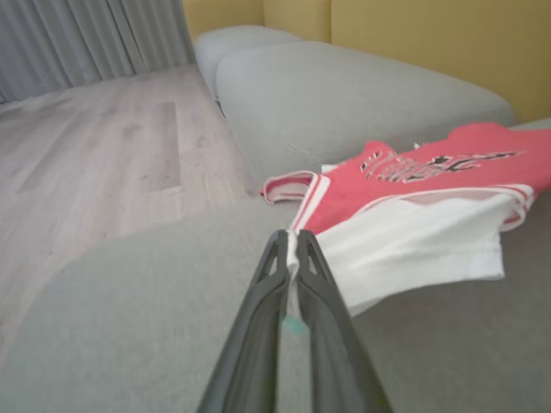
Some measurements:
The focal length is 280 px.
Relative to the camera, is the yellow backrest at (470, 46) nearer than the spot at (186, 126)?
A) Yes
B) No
A)

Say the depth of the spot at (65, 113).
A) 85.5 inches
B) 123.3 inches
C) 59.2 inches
A)

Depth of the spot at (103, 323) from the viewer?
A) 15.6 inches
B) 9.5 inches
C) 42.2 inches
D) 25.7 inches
B)

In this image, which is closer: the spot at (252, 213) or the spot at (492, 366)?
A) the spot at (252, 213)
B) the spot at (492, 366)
B)

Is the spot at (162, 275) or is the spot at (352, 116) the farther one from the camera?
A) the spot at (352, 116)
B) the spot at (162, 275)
A)

